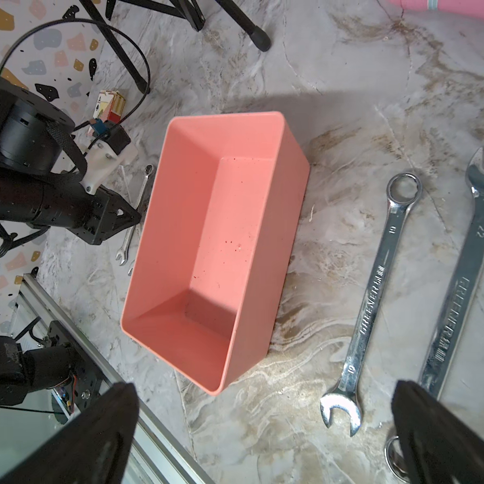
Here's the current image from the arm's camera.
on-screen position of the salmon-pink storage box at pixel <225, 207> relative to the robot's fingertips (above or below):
above
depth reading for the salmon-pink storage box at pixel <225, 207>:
35.4 centimeters
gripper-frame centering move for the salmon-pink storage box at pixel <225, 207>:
left 5.7 centimeters, down 3.4 centimeters
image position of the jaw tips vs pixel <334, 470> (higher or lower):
higher
